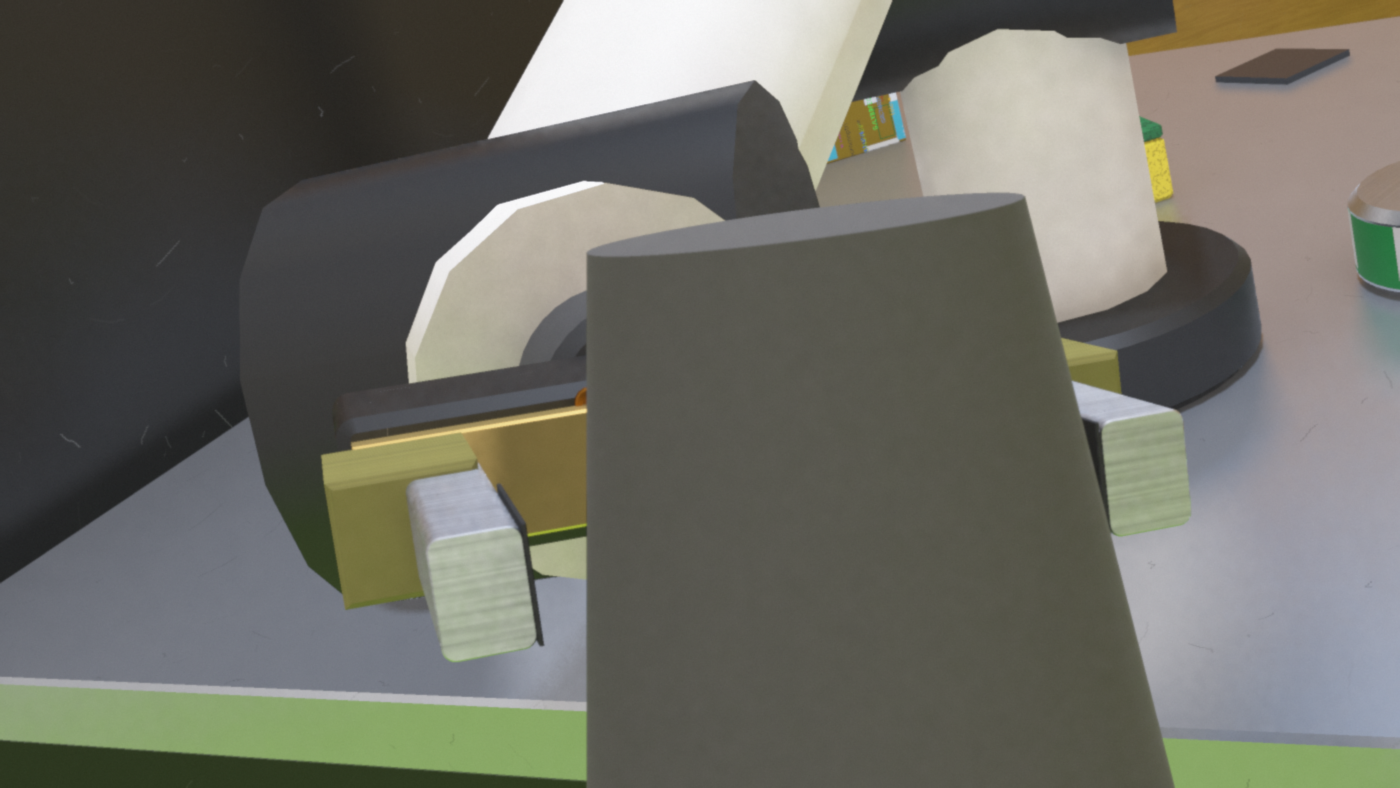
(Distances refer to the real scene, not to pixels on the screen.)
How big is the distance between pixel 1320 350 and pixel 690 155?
355 millimetres

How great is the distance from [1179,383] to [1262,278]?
0.128 metres

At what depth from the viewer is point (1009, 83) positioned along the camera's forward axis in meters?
0.633

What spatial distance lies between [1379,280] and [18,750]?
620 mm

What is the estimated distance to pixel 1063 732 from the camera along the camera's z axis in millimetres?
199

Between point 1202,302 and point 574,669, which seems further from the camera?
point 1202,302

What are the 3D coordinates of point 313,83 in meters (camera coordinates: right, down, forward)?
(-0.216, -0.174, 1.029)

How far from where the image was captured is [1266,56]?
3.482 ft

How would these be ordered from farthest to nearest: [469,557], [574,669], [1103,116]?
1. [1103,116]
2. [574,669]
3. [469,557]

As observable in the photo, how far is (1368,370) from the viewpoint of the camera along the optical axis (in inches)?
25.26

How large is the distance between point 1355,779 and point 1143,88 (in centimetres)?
69.3

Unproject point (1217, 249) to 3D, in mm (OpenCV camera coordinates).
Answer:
(195, -54, 691)

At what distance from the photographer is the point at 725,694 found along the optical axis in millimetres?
197

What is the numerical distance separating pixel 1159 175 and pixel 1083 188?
9.47 inches

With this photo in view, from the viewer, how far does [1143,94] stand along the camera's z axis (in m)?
1.069

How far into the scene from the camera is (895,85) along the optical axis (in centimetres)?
66.1

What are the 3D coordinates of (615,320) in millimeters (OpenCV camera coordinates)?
(-9, -8, 205)

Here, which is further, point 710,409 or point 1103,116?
point 1103,116

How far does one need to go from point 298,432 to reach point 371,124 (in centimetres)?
68.8

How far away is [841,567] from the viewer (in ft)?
0.633

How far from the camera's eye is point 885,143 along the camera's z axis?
1.111m

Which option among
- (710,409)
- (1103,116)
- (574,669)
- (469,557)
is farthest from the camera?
(1103,116)

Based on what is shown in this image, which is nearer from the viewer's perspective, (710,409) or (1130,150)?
(710,409)
